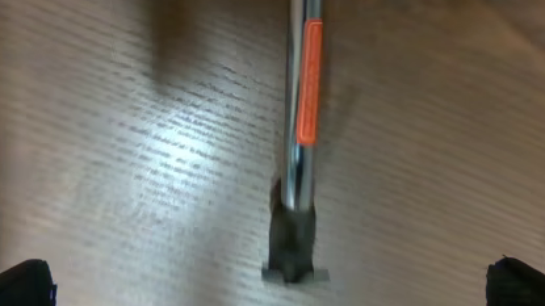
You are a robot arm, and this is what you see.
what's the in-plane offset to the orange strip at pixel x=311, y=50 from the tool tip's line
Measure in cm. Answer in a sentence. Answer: I'd say 1.1 cm right and 3.4 cm up.
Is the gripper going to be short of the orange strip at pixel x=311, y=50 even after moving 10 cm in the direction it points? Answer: no
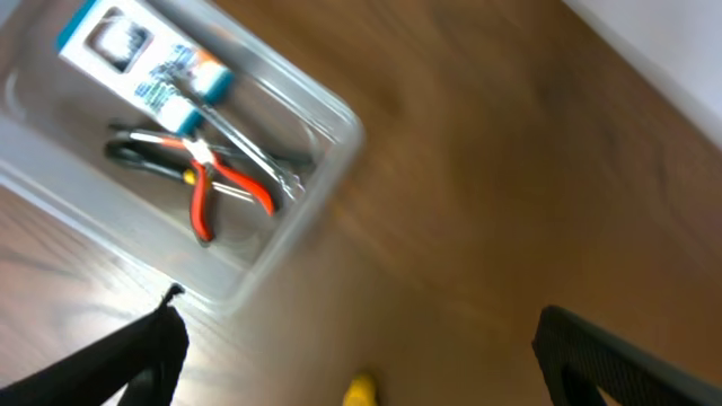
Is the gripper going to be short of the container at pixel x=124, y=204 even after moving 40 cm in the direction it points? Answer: no
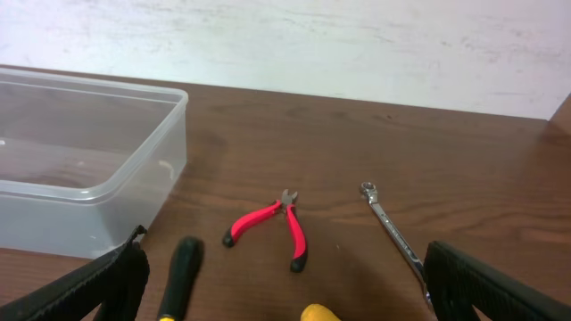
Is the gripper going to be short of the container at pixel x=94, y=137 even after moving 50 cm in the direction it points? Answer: no
